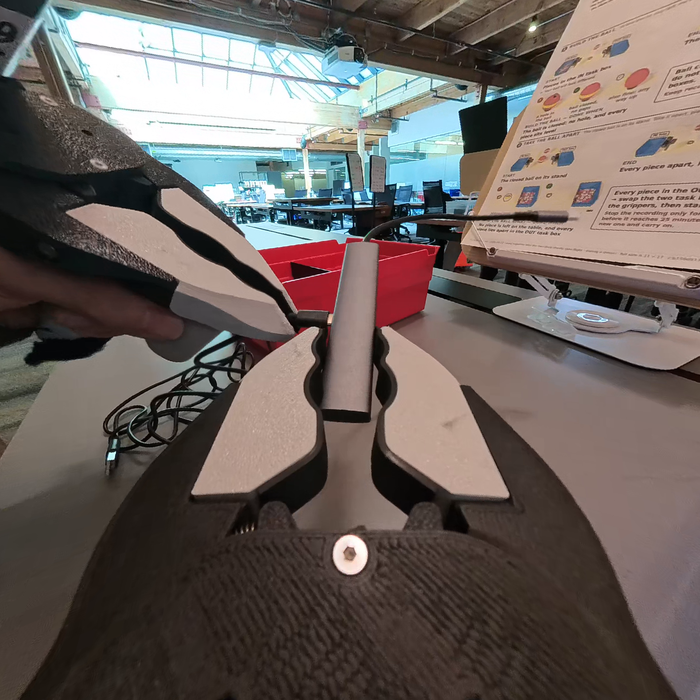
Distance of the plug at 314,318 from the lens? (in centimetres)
14.6 centimetres

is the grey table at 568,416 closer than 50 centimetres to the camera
yes

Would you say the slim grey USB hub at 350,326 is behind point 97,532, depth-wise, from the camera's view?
no

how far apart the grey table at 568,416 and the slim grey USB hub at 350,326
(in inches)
9.3 inches

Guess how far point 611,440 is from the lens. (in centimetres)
23.1 centimetres

